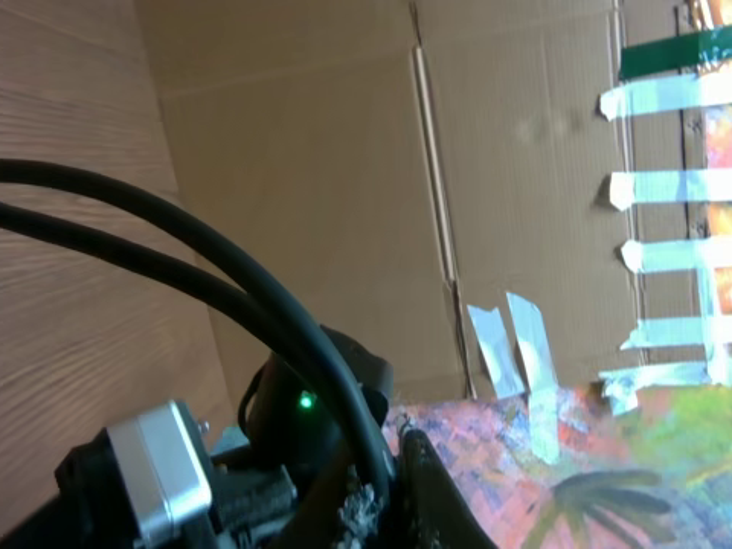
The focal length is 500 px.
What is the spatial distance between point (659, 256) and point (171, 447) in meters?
0.821

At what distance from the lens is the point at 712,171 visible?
0.743 meters

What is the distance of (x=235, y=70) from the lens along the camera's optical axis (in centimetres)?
81.6

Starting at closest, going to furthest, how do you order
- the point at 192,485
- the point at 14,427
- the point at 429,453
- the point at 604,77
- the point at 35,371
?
the point at 429,453 → the point at 192,485 → the point at 14,427 → the point at 35,371 → the point at 604,77

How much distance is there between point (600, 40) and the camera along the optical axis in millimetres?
732

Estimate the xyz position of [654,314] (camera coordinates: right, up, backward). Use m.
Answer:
(0.487, -0.068, -0.804)

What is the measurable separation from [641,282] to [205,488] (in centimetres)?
80.7

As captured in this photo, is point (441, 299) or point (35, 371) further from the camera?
point (441, 299)

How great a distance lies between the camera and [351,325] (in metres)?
0.876

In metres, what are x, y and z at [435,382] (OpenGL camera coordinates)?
(0.124, -0.191, -0.877)

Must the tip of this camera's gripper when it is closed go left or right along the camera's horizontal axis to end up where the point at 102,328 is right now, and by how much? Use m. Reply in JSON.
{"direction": "left", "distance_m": 0.328}

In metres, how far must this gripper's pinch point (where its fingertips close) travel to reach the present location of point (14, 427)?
0.532

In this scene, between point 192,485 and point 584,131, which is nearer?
point 192,485

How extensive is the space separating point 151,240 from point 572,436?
77.9 centimetres

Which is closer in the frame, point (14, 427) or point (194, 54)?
point (14, 427)

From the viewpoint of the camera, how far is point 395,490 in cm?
7.8

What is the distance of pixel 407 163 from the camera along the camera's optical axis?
0.806 m

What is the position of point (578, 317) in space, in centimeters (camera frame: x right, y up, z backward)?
(36.2, -7.4, -82.2)

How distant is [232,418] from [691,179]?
34.82 inches

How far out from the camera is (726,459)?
2.759 feet

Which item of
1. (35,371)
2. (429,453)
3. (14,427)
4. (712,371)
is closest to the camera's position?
(429,453)

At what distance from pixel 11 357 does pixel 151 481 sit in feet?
1.382

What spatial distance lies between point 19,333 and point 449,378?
0.624 m

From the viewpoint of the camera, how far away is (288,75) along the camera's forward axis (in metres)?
0.805

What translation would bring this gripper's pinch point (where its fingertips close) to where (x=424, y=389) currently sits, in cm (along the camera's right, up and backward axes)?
(10.1, -17.2, -78.7)

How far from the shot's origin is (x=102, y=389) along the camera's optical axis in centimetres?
61.2

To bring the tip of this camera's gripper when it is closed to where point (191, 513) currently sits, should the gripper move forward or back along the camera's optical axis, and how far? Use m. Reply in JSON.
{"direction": "forward", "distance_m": 0.078}
